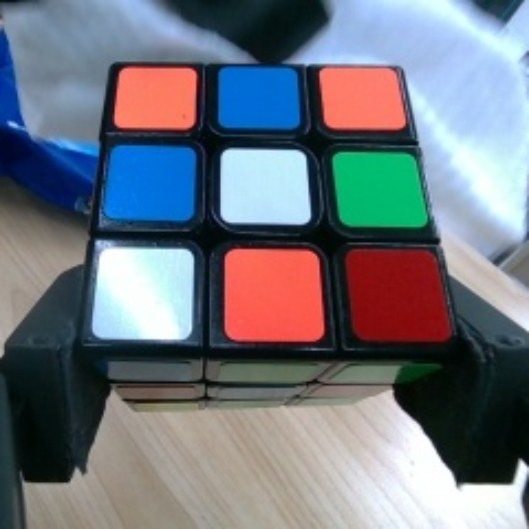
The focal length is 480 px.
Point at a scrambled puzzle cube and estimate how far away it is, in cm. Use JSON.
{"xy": [267, 303], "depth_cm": 7.3}
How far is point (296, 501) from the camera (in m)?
0.192
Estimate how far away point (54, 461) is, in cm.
7.1
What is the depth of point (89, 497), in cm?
16.1
